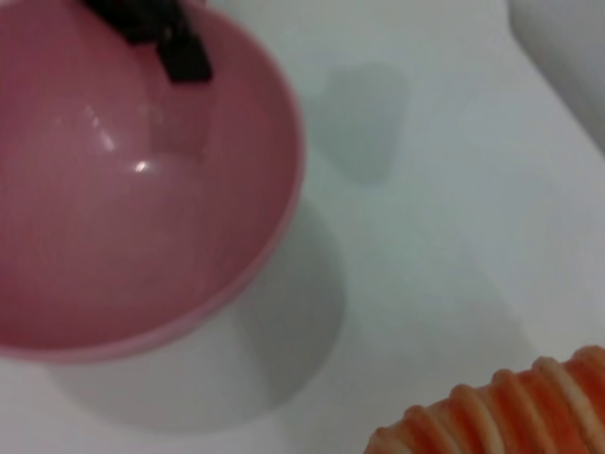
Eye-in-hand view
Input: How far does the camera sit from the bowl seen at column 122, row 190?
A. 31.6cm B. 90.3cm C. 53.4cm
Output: A
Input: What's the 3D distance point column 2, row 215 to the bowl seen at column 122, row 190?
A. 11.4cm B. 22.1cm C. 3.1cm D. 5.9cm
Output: D
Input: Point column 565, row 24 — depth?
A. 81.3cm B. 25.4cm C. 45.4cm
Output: C
